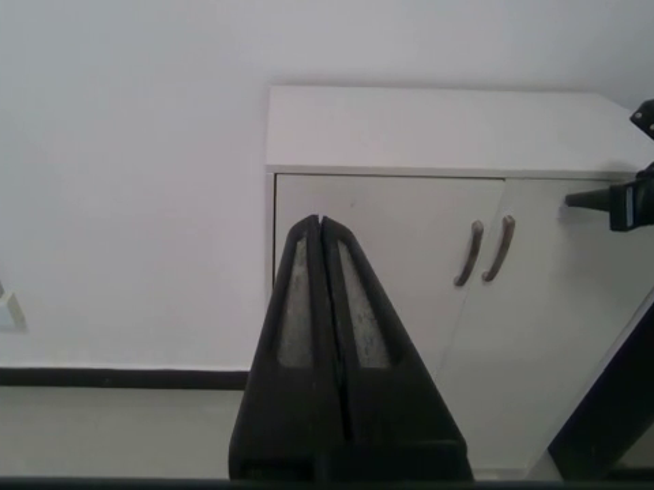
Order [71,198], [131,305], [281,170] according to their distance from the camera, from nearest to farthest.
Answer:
[281,170], [71,198], [131,305]

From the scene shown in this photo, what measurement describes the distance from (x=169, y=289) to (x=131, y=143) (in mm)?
288

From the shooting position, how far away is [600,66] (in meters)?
0.654

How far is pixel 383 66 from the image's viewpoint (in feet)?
2.024

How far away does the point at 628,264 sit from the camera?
0.523m

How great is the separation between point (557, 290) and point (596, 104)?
0.271m

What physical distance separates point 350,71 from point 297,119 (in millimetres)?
167

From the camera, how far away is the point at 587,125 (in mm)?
548

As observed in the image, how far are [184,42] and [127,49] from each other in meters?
0.077

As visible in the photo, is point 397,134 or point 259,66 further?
point 259,66

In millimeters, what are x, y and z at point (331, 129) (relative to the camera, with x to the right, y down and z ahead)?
(4, -122, 476)

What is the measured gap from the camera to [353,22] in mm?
581

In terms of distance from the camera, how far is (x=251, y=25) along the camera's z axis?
567mm

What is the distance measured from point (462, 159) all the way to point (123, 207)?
527 millimetres

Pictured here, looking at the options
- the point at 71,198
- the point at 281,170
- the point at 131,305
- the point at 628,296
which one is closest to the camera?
the point at 281,170

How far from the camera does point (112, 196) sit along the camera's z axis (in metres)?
0.683

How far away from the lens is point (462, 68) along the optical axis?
0.632 metres

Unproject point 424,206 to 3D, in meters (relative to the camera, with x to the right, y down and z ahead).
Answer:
(0.093, -0.038, 0.446)

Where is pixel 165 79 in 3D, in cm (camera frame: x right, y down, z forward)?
(-22.2, -22.7, 59.2)

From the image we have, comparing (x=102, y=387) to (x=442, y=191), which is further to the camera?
(x=102, y=387)

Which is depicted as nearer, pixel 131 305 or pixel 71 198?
pixel 71 198

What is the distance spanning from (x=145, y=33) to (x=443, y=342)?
55.0 cm

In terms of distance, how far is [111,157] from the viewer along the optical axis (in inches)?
25.37
